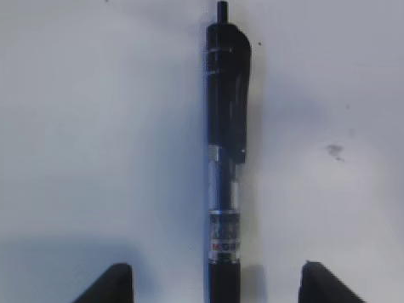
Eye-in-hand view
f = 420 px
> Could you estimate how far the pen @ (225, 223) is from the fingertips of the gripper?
0.028m
